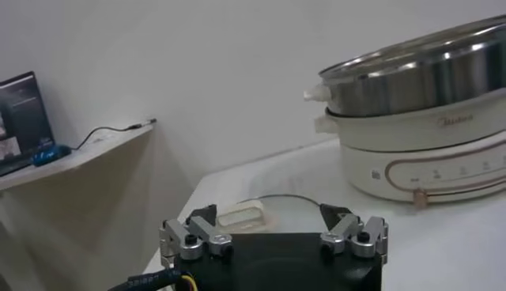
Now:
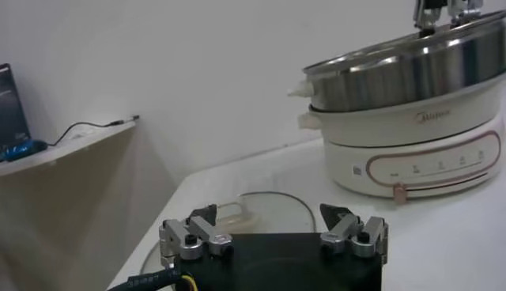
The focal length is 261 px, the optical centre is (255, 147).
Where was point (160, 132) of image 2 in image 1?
[177, 135]
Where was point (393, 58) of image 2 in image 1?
[413, 64]
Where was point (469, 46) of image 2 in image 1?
[492, 50]
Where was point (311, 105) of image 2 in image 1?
[328, 109]
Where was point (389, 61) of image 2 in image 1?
[409, 66]
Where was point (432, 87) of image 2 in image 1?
[453, 92]
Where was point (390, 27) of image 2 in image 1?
[406, 25]
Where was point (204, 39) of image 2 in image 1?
[218, 42]
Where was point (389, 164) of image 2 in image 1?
[409, 169]
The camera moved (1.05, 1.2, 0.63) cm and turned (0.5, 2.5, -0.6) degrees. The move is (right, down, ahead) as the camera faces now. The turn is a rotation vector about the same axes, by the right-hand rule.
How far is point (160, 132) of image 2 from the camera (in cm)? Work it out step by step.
Match in image 1: (177, 135)
Lens distortion: small
Corrected for the turn = (177, 135) rotated by (-0.5, -2.5, 0.6) degrees = (165, 136)
Parallax in x = 165 - 160 = 5 px, too small to triangulate
Estimated depth ≈ 80.0 cm
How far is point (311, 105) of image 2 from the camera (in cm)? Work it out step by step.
Match in image 1: (328, 109)
Lens distortion: small
Corrected for the turn = (328, 109) rotated by (-0.5, -2.5, 0.6) degrees = (316, 112)
Parallax in y = 112 - 105 = 7 px, too small to triangulate
Estimated depth ≈ 46.7 cm
